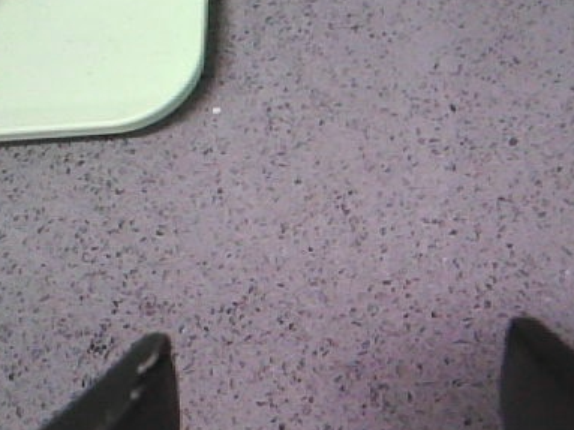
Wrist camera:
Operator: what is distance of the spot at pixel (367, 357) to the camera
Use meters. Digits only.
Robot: 0.249
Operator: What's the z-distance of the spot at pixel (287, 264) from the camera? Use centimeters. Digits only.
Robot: 26.7
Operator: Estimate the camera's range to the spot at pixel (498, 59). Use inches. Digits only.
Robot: 11.3
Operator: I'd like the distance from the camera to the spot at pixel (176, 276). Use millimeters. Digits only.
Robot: 273
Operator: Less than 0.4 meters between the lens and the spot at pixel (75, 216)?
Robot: yes
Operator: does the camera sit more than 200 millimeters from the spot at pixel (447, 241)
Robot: yes
